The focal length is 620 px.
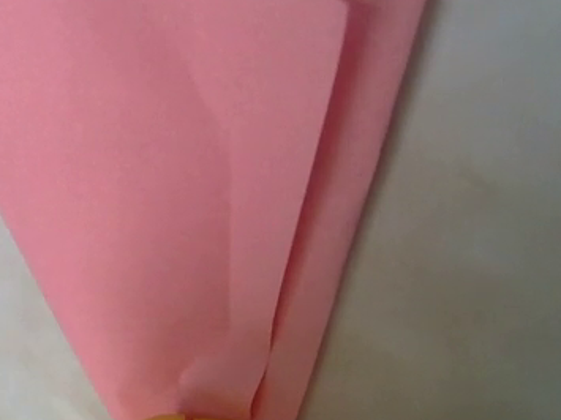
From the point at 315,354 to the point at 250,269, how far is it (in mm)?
13

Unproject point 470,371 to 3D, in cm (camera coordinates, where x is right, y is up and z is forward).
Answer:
(2.1, -1.8, 7.2)

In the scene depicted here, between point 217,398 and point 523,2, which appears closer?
point 523,2

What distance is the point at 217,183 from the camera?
0.075 meters

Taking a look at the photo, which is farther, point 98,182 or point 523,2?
point 98,182

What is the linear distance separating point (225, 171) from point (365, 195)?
1.7 cm

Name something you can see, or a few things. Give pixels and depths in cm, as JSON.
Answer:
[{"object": "paper", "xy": [165, 141], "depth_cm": 7.6}]

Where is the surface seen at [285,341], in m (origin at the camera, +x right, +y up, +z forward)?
(0.000, -0.017, 0.079)

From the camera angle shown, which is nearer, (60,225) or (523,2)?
(523,2)

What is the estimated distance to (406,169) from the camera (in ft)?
0.224

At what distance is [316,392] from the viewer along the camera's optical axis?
3.15 inches

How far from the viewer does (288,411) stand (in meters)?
0.082

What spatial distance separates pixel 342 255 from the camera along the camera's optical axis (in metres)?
0.073

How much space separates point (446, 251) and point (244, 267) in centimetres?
2.4

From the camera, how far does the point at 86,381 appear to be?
96 millimetres

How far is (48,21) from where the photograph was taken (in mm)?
77

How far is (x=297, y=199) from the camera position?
0.236 feet
